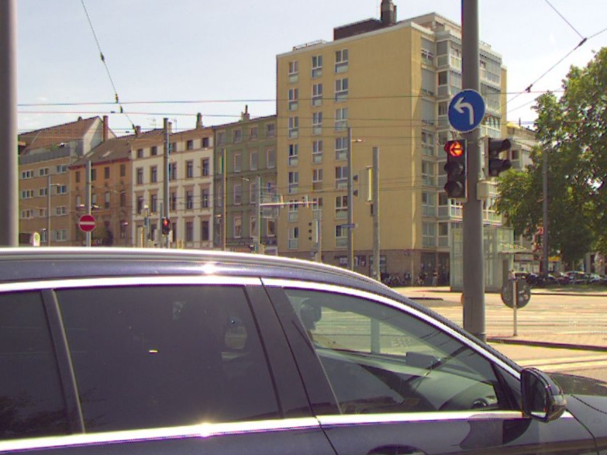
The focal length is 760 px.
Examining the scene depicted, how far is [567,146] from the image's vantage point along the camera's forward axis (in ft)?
217

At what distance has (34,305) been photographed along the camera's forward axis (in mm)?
1836

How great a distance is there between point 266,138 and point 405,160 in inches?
658

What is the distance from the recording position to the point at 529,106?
7345 cm

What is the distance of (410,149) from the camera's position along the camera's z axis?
70020 mm

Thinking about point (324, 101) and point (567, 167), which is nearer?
point (567, 167)

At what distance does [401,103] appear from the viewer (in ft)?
230

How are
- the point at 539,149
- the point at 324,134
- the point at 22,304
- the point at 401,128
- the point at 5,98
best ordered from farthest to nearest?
the point at 324,134 > the point at 401,128 > the point at 539,149 > the point at 5,98 > the point at 22,304

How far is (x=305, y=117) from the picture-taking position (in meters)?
76.6

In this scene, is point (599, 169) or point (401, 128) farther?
point (401, 128)

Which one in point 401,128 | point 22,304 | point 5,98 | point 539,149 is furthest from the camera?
point 401,128

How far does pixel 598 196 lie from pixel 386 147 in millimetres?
20358

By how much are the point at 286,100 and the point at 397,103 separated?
1362cm

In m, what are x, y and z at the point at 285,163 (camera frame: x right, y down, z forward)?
(-1.97, -6.26, 77.98)

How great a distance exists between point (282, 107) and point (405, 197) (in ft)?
55.8

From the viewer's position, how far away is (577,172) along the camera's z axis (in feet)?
216

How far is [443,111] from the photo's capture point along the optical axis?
11.4 meters

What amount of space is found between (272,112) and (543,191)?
27.4 meters

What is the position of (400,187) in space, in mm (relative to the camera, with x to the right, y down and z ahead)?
(8542, -3413, 69845)

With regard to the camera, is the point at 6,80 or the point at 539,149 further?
the point at 539,149

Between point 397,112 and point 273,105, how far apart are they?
1480 cm

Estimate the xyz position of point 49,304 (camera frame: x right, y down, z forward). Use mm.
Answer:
(-661, 192, 1924)

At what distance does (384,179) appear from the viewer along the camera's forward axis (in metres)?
70.9
